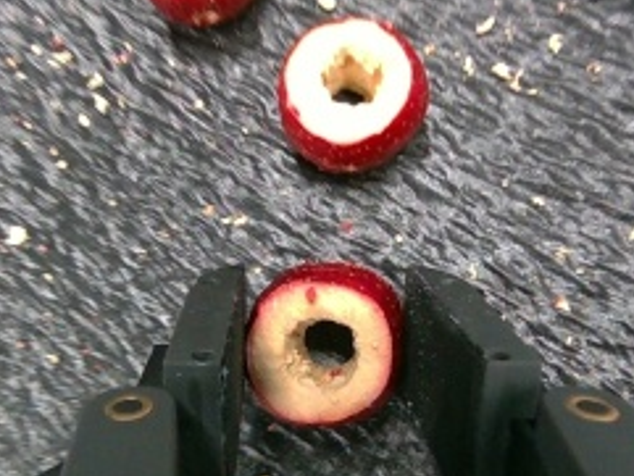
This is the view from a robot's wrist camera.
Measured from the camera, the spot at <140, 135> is 13.5 centimeters away.
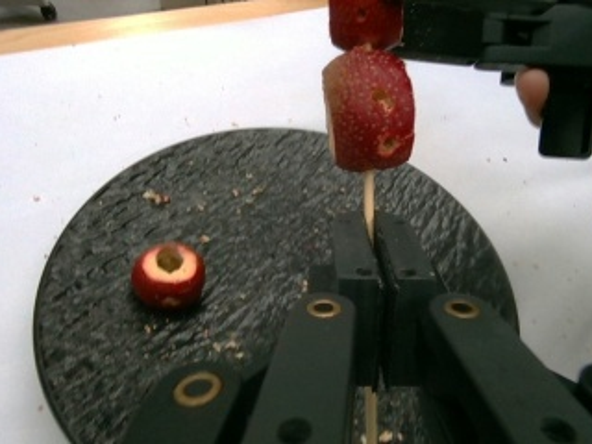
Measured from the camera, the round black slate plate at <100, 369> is 14.9 centimeters away.
